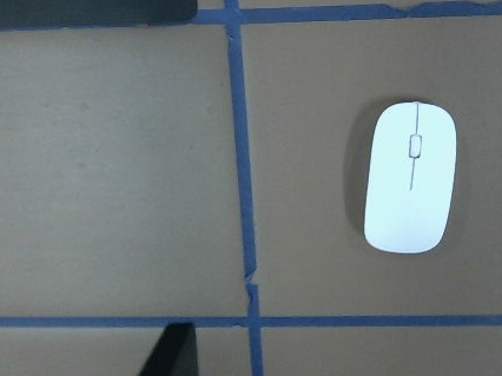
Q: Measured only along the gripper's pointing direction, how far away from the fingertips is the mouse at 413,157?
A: 21.9 centimeters
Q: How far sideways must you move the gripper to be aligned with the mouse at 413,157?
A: right by 5.2 centimeters
